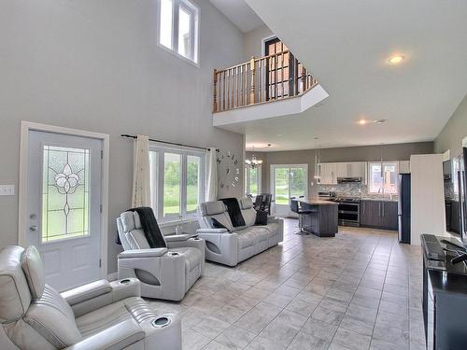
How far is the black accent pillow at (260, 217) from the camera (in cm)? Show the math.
Edges: (261, 210), (261, 225)
Physical size ≈ 33.5 cm
Size in pixels = 225 - 210 = 15 px
Focal length ≈ 260 px
Depth = focal length * physical size / size in pixels = 260 * 33.5 / 15 = 580.7 cm
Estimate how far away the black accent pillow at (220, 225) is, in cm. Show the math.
Edges: (211, 218), (229, 231)
Physical size ≈ 40.8 cm
Size in pixels = sqrt((229 - 211)^2 + (231 - 218)^2) = 22 px
Depth = focal length * physical size / size in pixels = 260 * 40.8 / 22 = 482.2 cm
